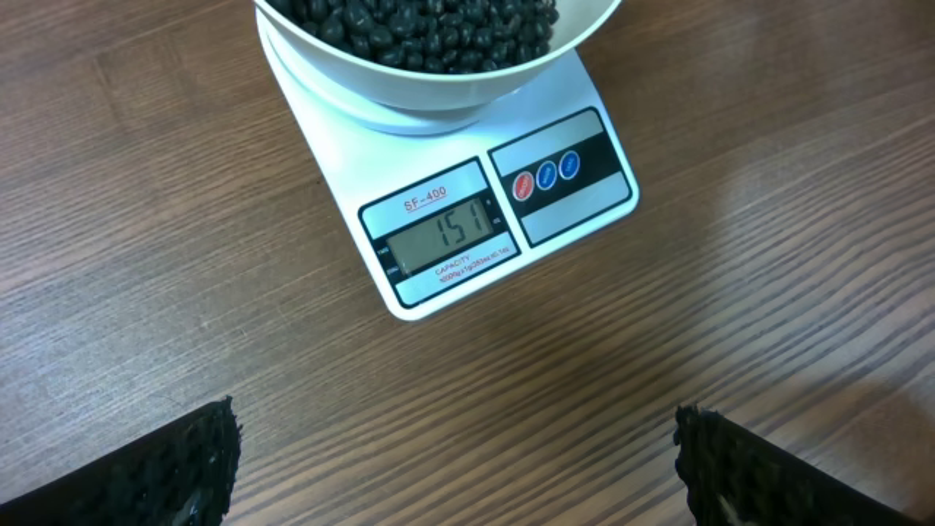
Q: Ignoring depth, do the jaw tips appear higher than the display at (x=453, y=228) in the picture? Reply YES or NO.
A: NO
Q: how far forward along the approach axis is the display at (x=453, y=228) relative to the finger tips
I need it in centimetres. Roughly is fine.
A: approximately 15 cm
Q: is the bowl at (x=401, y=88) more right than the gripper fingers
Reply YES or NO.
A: NO
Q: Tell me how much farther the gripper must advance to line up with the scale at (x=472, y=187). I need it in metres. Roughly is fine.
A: approximately 0.16 m
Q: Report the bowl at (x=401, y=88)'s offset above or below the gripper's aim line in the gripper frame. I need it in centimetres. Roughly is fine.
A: up: 5 cm
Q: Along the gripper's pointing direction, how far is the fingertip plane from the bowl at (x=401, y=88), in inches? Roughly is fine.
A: approximately 4 in
